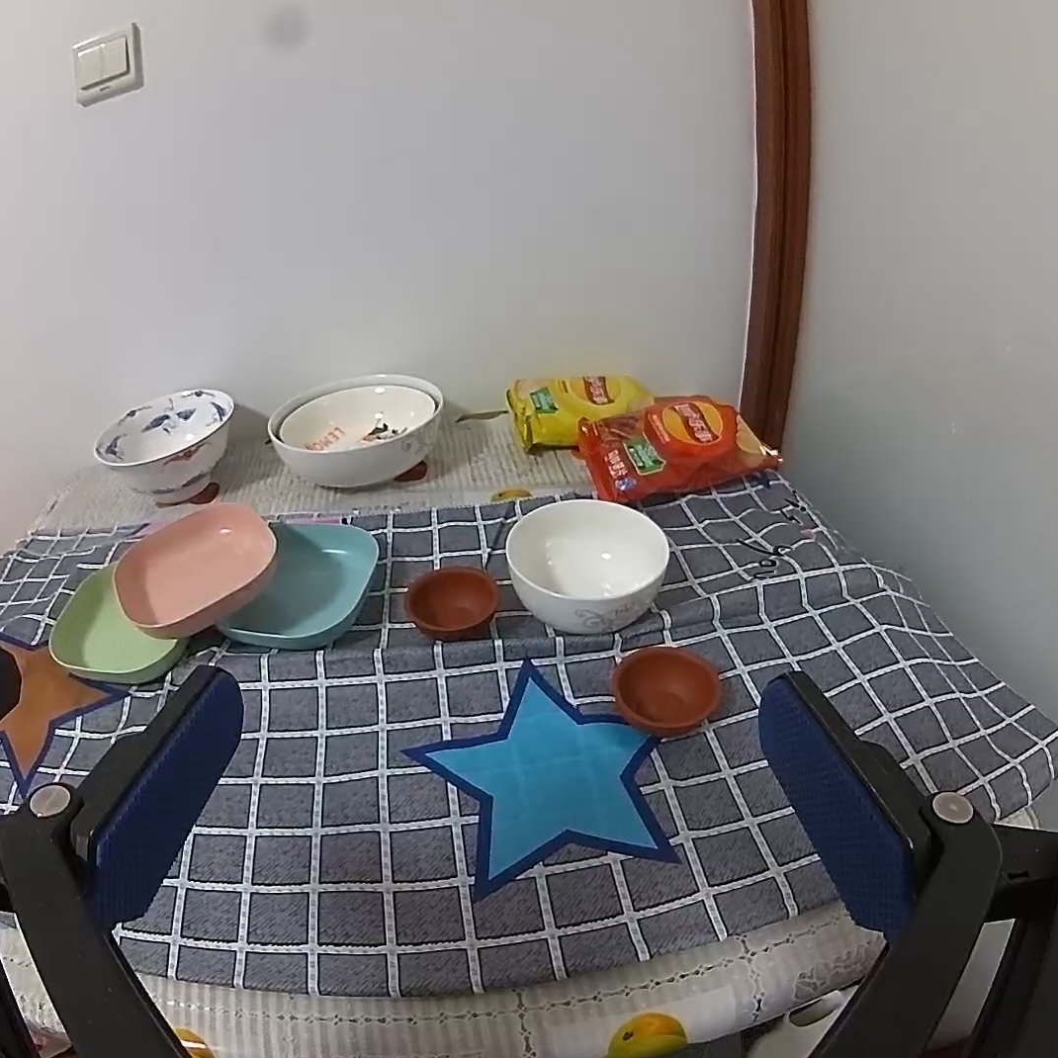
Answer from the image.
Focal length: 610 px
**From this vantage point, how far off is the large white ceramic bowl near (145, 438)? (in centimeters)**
67.5 centimeters

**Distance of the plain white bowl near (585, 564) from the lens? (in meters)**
0.493 meters

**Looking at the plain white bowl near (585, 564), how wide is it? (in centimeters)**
11.8 centimeters

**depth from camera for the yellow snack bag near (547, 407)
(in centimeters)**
67.0 centimeters

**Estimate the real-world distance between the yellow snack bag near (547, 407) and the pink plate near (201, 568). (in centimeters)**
39.8 centimeters

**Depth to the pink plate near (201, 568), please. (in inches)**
19.1 inches

